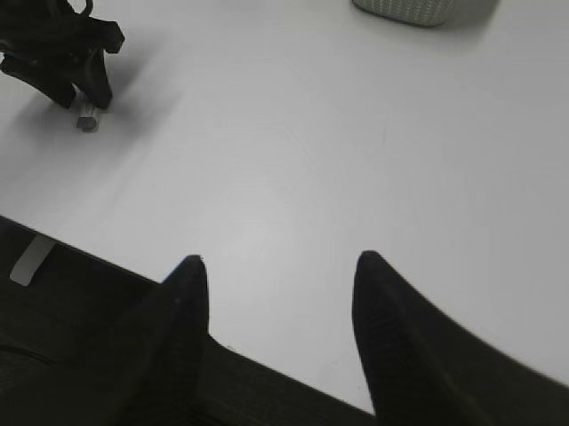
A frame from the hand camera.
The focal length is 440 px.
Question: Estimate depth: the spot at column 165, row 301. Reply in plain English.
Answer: I'd say 3.6 inches.

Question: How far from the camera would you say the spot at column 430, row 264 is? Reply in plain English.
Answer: 13.8 inches, roughly.

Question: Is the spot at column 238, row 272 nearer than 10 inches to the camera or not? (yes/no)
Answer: no

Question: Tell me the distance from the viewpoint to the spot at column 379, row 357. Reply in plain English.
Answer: Somewhere near 3.9 inches.

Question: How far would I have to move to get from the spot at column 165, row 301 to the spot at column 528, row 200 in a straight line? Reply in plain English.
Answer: About 14.4 inches, straight-line.

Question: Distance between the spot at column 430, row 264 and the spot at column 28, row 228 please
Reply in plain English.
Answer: 13.5 inches or so.

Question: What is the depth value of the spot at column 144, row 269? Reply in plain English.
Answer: It's roughly 14.2 inches from the lens.

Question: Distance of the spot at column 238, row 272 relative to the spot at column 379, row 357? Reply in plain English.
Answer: I get 10.4 inches.

